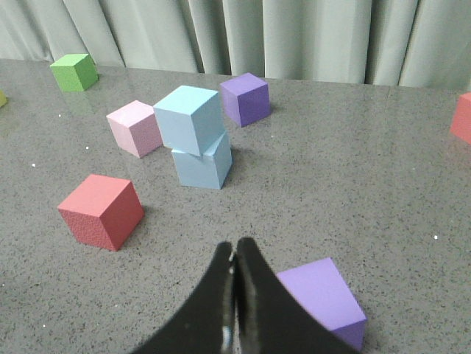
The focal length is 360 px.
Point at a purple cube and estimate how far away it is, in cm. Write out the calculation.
Pixel: (246, 99)
Opposite edges: (238, 77), (255, 121)
Apparent size = sqrt((255 - 238)**2 + (121 - 77)**2) = 47 px
Physical size ~ 8.0 cm
Depth = focal length * physical size / apparent size = 360 * 8.0 / 47 = 61.3 cm
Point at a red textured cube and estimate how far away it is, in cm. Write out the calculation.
Pixel: (101, 212)
Opposite edges: (76, 239), (132, 184)
Apparent size = sqrt((132 - 76)**2 + (239 - 184)**2) = 78 px
Physical size ~ 9.5 cm
Depth = focal length * physical size / apparent size = 360 * 9.5 / 78 = 43.8 cm
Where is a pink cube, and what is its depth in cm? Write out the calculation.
Pixel: (133, 123)
Opposite edges: (126, 104), (146, 154)
Apparent size = sqrt((146 - 126)**2 + (154 - 104)**2) = 54 px
Physical size ~ 8.6 cm
Depth = focal length * physical size / apparent size = 360 * 8.6 / 54 = 57.3 cm
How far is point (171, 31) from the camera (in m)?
0.77
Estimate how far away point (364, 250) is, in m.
0.39
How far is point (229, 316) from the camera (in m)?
0.08
